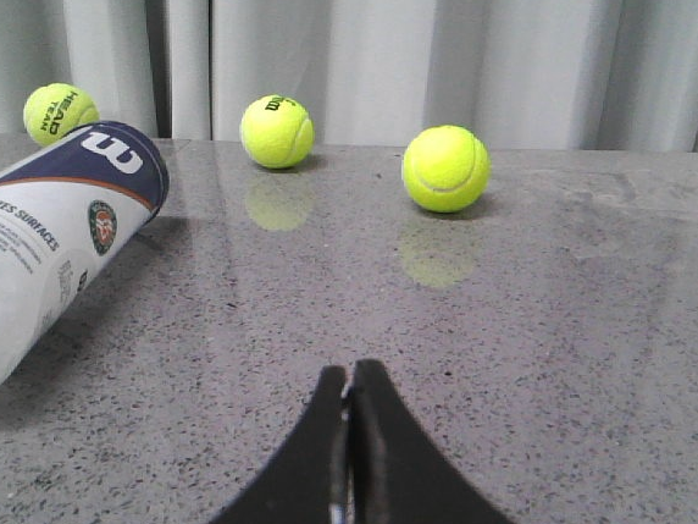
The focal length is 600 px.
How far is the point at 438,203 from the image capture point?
0.453 m

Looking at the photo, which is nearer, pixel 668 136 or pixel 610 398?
pixel 610 398

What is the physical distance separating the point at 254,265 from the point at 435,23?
366mm

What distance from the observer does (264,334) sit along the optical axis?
30.4 cm

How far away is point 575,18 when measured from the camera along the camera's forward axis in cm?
60.9

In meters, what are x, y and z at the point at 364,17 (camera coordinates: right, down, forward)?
(0.016, -0.253, 0.619)

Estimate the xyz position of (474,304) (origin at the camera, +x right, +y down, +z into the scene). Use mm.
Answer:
(70, 24, 336)

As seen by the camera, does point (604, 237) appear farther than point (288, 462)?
Yes

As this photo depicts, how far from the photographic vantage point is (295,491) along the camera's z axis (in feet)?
0.239

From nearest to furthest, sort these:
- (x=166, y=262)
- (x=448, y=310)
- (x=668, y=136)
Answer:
1. (x=448, y=310)
2. (x=166, y=262)
3. (x=668, y=136)

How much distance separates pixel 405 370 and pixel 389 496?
0.209 m

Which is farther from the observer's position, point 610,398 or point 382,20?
point 382,20

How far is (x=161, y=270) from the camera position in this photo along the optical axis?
0.366 meters

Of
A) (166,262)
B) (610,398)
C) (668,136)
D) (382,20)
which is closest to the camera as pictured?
(610,398)

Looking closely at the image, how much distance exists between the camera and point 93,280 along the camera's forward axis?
0.353 m

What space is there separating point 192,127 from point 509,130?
0.354 meters

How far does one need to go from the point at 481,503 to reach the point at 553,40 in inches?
25.19

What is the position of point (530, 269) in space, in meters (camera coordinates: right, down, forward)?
(0.114, 0.005, 0.379)

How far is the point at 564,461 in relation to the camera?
22.9 centimetres

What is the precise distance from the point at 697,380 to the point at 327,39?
49.9 cm

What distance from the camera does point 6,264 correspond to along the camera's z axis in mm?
252

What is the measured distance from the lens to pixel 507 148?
0.682 metres
